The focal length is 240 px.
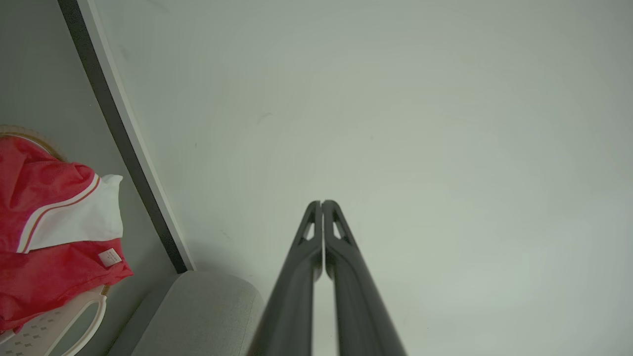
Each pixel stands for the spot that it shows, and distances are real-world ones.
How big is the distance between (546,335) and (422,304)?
0.63 m

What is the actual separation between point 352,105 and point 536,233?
2.148 ft

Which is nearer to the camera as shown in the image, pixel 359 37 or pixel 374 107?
pixel 359 37

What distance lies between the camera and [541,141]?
1.747 feet

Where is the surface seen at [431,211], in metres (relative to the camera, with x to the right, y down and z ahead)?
(0.317, 0.063, 0.661)

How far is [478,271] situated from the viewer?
778 mm

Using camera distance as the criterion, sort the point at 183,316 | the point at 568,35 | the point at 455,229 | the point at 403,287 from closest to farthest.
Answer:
the point at 568,35, the point at 183,316, the point at 455,229, the point at 403,287

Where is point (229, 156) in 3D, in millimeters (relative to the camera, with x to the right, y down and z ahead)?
(-214, -78, 591)

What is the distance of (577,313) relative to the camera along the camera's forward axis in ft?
2.93

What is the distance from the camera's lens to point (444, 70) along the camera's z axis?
47.3 centimetres

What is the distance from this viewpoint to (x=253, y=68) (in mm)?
482

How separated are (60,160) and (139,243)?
42.2cm

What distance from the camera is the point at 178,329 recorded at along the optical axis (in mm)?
539

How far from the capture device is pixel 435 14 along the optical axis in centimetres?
42.3

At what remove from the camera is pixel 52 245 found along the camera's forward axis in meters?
0.33

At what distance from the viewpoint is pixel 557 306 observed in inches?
34.29

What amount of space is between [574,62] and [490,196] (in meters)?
0.33

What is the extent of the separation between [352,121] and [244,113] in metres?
0.24

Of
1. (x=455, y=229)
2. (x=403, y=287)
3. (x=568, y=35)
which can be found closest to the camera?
(x=568, y=35)

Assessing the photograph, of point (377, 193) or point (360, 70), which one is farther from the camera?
point (377, 193)

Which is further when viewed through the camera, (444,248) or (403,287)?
(403,287)

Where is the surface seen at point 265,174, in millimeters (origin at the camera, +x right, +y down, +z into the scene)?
(-130, -36, 617)

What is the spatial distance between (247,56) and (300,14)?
0.419 ft
